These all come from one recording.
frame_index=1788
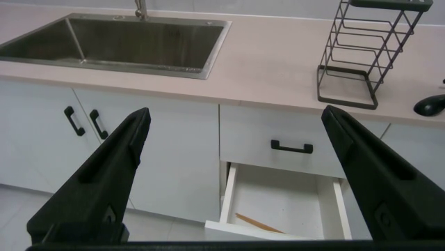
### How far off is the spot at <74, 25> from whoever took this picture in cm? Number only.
91.3

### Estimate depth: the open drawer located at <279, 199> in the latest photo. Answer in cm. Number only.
75.5

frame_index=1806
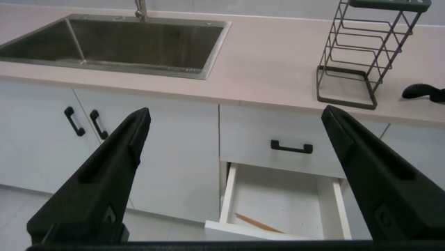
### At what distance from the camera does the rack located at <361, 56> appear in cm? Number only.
65.8

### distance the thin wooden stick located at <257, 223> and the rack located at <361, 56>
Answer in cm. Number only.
58.2

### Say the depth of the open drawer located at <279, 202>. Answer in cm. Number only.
74.8

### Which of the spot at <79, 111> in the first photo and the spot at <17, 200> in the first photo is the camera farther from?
spot at <17, 200> in the first photo

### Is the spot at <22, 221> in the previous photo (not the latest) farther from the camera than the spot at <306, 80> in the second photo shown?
yes

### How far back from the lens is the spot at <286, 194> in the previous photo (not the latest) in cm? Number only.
76.5

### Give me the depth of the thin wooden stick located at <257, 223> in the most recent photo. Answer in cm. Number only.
70.1

